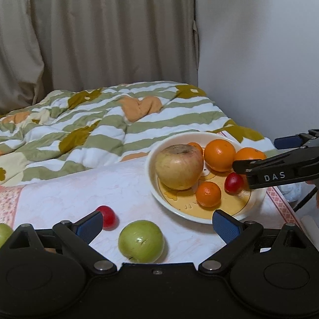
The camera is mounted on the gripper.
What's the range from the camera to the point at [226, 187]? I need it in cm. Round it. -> Its depth is about 27 centimetres.
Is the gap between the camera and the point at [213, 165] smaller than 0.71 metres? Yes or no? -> yes
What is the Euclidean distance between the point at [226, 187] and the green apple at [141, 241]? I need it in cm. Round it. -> Around 16 centimetres.
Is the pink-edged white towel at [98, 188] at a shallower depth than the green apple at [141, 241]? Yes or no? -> no
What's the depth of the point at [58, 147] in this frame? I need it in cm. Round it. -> About 66 centimetres.
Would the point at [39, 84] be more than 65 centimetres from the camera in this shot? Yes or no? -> yes
